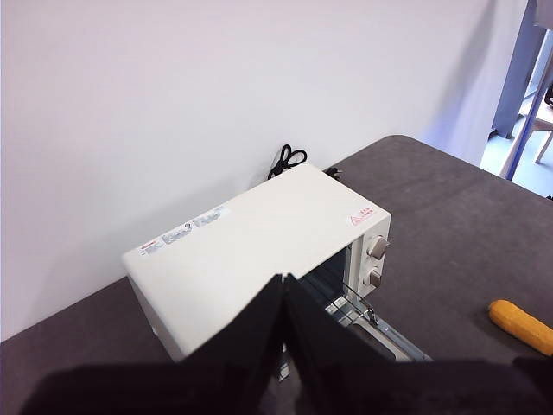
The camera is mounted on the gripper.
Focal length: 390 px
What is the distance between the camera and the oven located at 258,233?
Around 23.5 inches.
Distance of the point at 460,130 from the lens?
Around 59.4 inches.
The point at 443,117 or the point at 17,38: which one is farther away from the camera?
The point at 443,117.
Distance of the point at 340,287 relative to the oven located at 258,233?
Around 7.7 inches.
